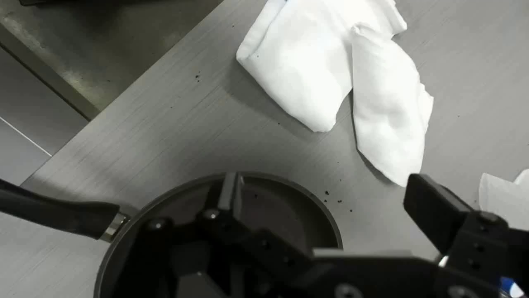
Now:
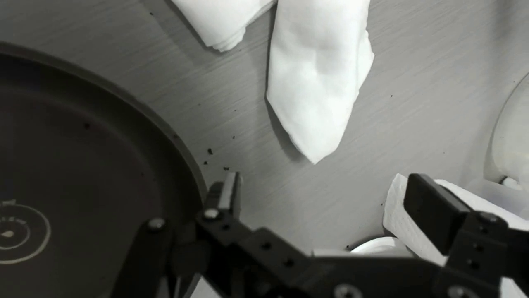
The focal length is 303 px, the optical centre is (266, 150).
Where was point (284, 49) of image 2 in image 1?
[364, 118]
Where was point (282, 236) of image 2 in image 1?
[390, 241]
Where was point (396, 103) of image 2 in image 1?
[465, 119]
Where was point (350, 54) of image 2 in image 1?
[412, 112]
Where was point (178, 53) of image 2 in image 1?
[297, 140]
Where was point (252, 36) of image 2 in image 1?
[339, 114]
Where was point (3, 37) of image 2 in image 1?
[212, 161]
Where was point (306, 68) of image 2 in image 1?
[382, 127]
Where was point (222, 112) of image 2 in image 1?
[329, 166]
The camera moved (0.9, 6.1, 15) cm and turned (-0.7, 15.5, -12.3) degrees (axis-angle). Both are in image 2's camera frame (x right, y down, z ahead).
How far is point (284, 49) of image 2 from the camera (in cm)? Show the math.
Match in image 1: (364, 118)
Lens distortion: small
Corrected for the turn = (364, 118) rotated by (0.7, -15.5, 12.3) degrees = (284, 128)
Disparity in y = 128 - 49 = 79 px
Pixels from centre = 128 - 150 = -22 px
Depth = (focal length * move down - pixels from centre * move ahead) / disparity = (303 * 6.1 - (-22) * 15) / 79 = (1848.3 - (-330)) / 79 = 2178.3 / 79 = 27.6 cm
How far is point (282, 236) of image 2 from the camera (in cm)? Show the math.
Match in image 1: (390, 241)
Lens distortion: small
Corrected for the turn = (390, 241) rotated by (0.7, -15.5, 12.3) degrees = (282, 246)
Disparity in y = 246 - 236 = 10 px
Pixels from centre = 246 - 150 = 96 px
Depth = (focal length * move down - pixels from centre * move ahead) / disparity = (303 * 6.1 - 96 * 15) / 10 = (1848.3 - 1440) / 10 = 408.3 / 10 = 40.8 cm
